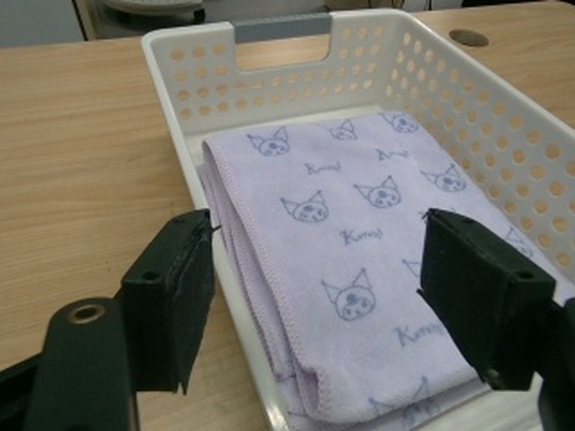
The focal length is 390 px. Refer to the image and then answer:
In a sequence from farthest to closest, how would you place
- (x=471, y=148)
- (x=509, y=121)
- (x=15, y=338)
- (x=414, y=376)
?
(x=471, y=148) → (x=509, y=121) → (x=15, y=338) → (x=414, y=376)

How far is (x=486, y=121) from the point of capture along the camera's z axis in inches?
10.39

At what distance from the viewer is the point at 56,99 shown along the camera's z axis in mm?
340

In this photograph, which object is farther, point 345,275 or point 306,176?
point 306,176

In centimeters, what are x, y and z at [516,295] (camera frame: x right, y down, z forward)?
(4.1, 1.4, 7.0)

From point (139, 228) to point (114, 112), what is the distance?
13.9 cm

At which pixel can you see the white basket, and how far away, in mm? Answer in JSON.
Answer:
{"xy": [527, 162], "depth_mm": 243}

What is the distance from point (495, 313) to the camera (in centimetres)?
7.4

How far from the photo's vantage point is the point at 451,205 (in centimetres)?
25.5

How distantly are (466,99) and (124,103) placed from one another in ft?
0.918

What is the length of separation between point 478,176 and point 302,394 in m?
0.201

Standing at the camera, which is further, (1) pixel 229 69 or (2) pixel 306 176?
(1) pixel 229 69

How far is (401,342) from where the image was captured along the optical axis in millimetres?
187

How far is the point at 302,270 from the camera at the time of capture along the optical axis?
0.666 feet

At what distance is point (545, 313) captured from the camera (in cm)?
7.1

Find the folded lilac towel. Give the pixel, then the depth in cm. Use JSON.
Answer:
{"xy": [353, 243], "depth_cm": 22.1}

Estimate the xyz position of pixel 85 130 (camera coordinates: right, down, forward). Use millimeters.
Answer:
(-167, -70, 316)

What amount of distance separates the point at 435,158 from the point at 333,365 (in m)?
0.173

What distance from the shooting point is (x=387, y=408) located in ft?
0.553
